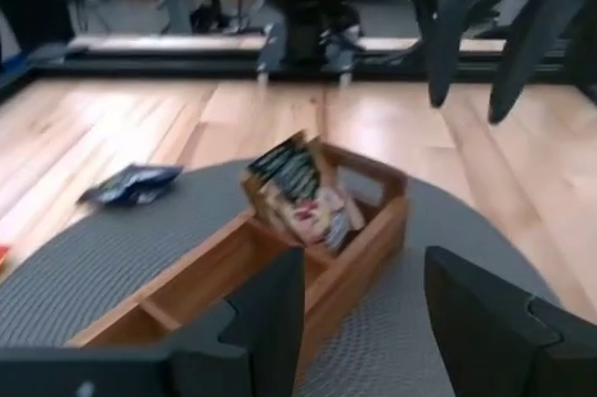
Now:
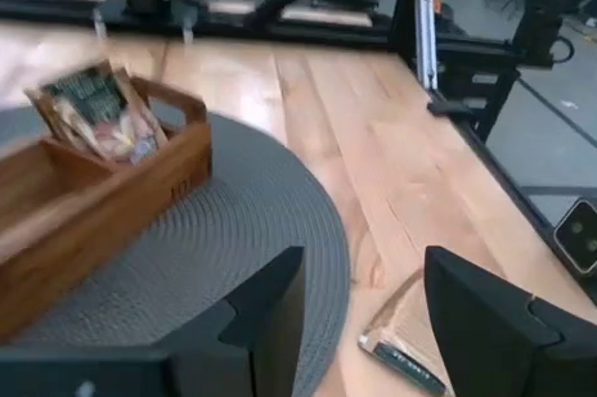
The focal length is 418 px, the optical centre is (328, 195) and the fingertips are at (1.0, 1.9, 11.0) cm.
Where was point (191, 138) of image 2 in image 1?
[393, 217]
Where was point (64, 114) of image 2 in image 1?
[269, 196]
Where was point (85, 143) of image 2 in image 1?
[285, 223]
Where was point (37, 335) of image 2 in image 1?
out of view
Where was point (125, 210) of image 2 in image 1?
[334, 304]
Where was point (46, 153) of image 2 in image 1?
[249, 233]
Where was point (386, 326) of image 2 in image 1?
out of view
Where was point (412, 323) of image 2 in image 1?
out of view
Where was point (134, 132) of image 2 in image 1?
[329, 208]
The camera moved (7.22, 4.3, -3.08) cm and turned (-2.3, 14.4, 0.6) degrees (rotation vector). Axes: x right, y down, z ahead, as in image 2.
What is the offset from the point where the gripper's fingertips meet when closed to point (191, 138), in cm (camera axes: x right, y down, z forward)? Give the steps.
Match in image 1: (393, 217)
Lens distortion: small
Without the rotation = (393, 217) rotated by (2.3, -14.4, -0.6) degrees = (287, 200)
Shift in x = 287 − 191 = 96 px
Pixels from centre = 287 − 328 = -41 px
Depth = (focal length × move right − pixels from centre × move ahead) / shift = (418 × 7.22 − (-41) × (-3.08)) / 96 = (3017.96 − 126.28) / 96 = 2891.68 / 96 = 30.1 cm
Right of the camera = (x − centre x) × depth / focal length = (191 − 328) × 30.1 / 418 = -9.9 cm
Down from the camera = (y − centre y) × depth / focal length = (138 − 195) × 30.1 / 418 = -4.1 cm
Offset = (right, down, depth) − fingertips = (-9.9, -4.1, 30.1) − (1.0, 1.9, 11.0) = (-10.9, -6.0, 19.1) cm
Between the fingers? no
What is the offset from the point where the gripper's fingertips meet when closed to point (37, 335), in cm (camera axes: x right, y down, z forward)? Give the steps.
Match in image 1: out of view, so can't triangulate
Depth ≈ 21.6 cm
Right of the camera ≈ -15.2 cm
Down from the camera ≈ 7.4 cm
Offset = (right, down, depth) − fingertips = (-15.2, 7.4, 21.6) − (1.0, 1.9, 11.0) = (-16.2, 5.5, 10.6) cm
Between the fingers? no
